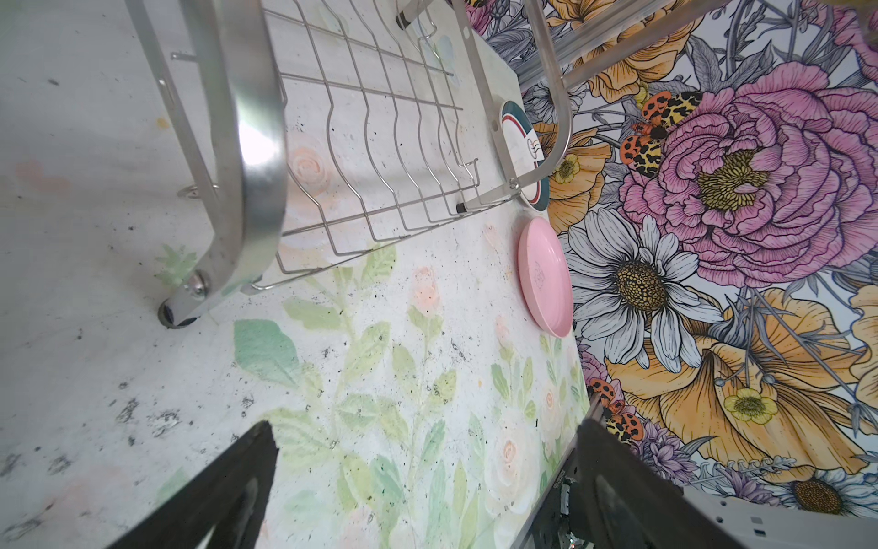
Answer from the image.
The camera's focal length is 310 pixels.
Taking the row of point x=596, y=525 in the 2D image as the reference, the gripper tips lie above it.
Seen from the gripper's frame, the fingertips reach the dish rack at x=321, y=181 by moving 3 inches to the left, 1 inch up and 7 inches forward.
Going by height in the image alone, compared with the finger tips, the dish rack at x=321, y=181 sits higher.
